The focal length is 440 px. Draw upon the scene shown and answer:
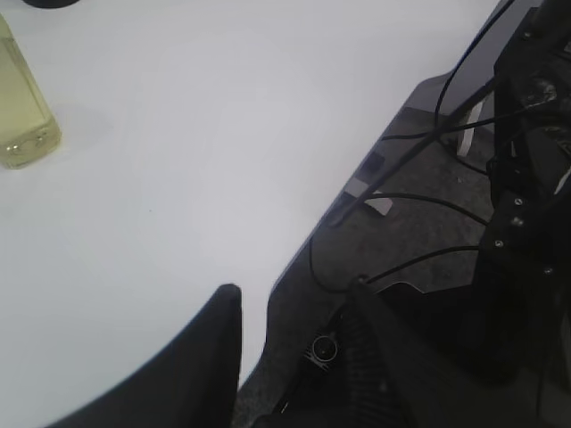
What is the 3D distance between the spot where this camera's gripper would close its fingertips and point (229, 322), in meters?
0.027

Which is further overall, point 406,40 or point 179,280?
point 406,40

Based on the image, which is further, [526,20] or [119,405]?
[526,20]

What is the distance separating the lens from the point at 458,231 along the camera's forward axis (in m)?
1.252

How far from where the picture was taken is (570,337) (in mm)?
348

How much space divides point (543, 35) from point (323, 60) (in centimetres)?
25.0

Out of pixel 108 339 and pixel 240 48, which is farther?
pixel 240 48

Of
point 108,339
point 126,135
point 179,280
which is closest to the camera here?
point 108,339

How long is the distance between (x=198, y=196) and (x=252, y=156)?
0.069 meters

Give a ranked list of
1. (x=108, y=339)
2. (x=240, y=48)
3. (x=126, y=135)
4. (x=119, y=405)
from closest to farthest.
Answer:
(x=119, y=405)
(x=108, y=339)
(x=126, y=135)
(x=240, y=48)

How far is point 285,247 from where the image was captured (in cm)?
38.6

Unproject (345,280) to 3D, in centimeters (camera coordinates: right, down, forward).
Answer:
(15.5, 21.0, 114.0)

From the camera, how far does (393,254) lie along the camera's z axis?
1194 mm

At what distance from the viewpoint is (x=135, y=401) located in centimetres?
6.7

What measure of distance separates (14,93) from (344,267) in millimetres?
928

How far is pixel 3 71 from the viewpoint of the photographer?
0.331 m

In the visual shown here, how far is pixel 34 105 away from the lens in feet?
1.216

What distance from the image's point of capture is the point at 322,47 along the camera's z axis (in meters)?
0.532

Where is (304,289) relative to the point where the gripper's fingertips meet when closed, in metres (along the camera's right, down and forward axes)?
(0.045, 0.194, 0.983)

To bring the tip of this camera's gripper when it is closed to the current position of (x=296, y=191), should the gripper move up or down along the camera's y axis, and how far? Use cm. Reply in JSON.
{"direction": "up", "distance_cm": 4.0}

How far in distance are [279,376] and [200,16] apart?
0.774m

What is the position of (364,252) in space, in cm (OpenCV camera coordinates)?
(21.2, 14.4, 118.7)

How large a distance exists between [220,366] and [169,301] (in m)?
0.277

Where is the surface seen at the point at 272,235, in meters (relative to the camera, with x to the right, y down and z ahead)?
(-0.012, 0.032, 0.391)

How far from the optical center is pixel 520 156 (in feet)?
1.597

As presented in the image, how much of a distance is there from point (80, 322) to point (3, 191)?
0.148m

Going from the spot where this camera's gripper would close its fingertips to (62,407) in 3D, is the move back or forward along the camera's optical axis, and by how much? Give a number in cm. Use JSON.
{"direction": "forward", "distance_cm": 18.6}
